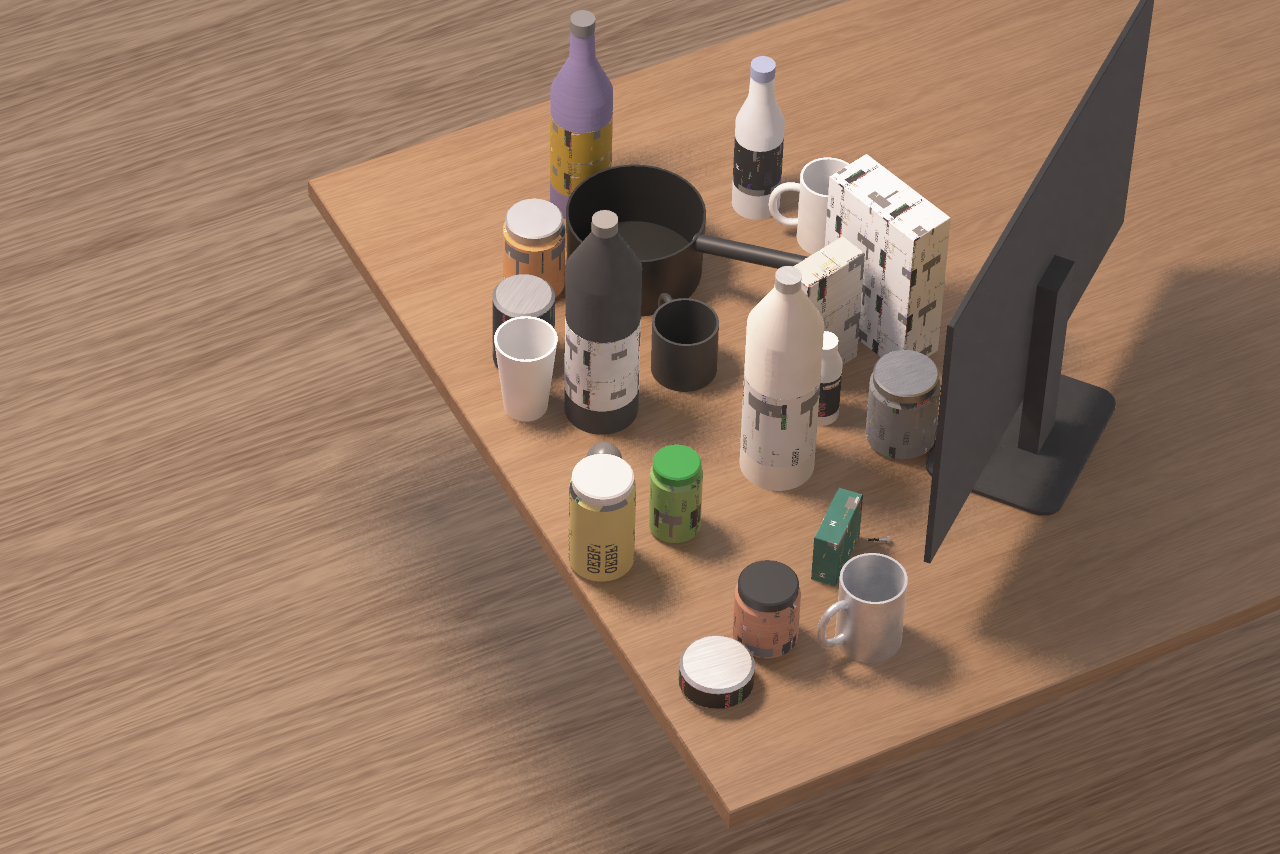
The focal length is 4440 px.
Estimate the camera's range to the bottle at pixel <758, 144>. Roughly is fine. 18 ft
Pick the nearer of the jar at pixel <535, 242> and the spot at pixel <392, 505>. The jar at pixel <535, 242>
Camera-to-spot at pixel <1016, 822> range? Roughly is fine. 19 ft
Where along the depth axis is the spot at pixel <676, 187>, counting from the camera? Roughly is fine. 18 ft
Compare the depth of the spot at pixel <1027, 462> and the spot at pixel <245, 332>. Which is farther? The spot at pixel <245, 332>
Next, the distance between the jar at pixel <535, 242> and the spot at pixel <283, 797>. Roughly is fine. 3 ft
